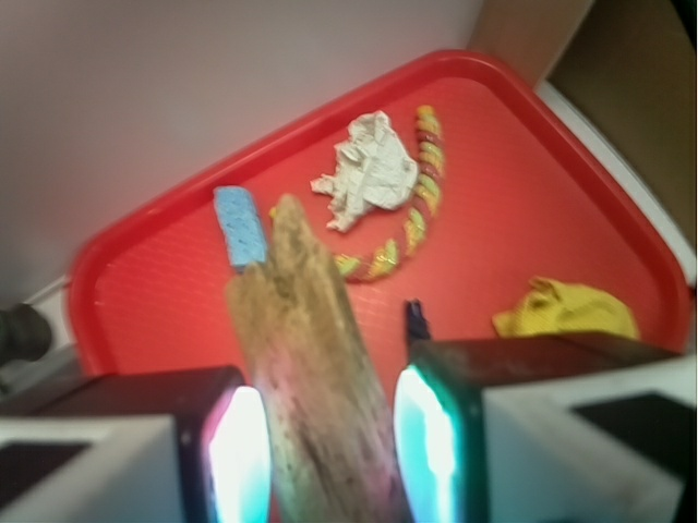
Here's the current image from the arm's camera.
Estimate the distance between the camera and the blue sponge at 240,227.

It's roughly 27.2 cm from the lens.

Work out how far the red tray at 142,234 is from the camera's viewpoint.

Its depth is about 28.7 cm.

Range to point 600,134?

The depth is 31.0 cm.

